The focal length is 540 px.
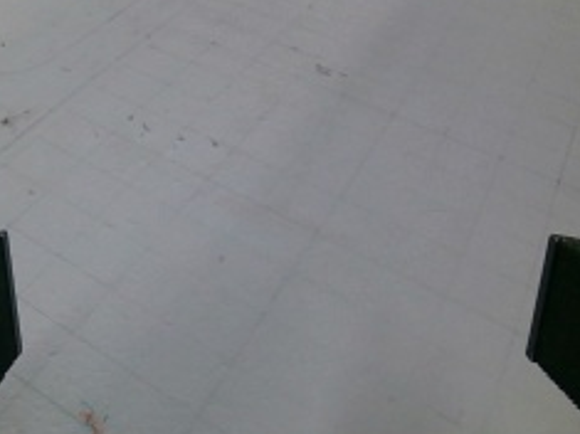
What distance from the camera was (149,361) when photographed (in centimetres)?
15.5

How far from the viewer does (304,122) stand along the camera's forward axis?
24.0cm

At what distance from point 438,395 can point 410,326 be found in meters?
0.023

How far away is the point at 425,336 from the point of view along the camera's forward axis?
0.582 ft

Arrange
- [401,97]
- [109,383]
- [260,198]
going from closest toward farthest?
1. [109,383]
2. [260,198]
3. [401,97]

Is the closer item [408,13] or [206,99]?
[206,99]

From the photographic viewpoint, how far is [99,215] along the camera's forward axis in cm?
18.9

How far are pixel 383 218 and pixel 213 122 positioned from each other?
83 millimetres

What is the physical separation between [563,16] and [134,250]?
289mm

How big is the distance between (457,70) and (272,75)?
9.5 centimetres

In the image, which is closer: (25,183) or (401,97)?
(25,183)

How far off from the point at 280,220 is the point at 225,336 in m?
0.053

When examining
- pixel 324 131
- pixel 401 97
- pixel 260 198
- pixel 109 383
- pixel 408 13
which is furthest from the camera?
pixel 408 13

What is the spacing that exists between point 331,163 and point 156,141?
7.3cm

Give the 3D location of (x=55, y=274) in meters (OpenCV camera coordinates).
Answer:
(-0.078, 0.019, 0.169)

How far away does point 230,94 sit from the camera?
0.245m

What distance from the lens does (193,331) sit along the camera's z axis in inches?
6.48

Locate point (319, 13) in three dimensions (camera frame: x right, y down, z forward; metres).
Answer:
(0.015, -0.112, 0.300)

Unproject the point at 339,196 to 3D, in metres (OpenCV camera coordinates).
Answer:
(0.018, -0.008, 0.214)

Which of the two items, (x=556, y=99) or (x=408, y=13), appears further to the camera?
(x=408, y=13)

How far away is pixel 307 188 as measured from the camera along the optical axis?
214mm

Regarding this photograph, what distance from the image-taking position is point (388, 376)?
0.166 m

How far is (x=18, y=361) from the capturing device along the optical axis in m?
0.147
